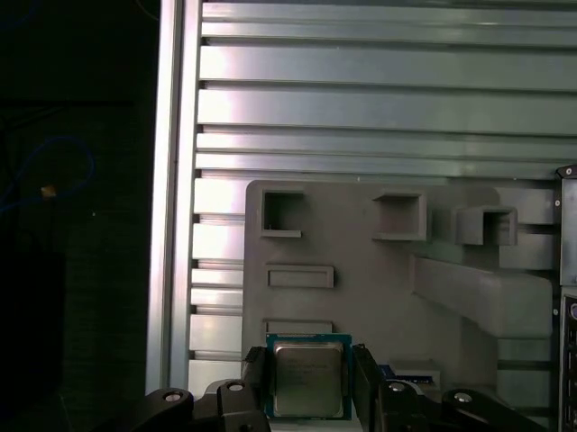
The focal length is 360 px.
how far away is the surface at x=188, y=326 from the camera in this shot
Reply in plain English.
Close to 31.4 centimetres.
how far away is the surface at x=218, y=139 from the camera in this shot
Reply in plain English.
Close to 31.6 centimetres.
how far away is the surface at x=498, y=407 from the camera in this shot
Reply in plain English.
Close to 10.0 centimetres.
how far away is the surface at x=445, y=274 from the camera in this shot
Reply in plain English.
Close to 23.6 centimetres.
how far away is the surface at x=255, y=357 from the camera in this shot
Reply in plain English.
Close to 13.9 centimetres.
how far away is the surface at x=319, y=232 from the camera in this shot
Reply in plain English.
Close to 30.5 centimetres.
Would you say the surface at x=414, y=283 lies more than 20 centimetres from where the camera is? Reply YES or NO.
YES
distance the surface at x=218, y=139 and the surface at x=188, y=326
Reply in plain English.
Best guess: 16.8 centimetres.
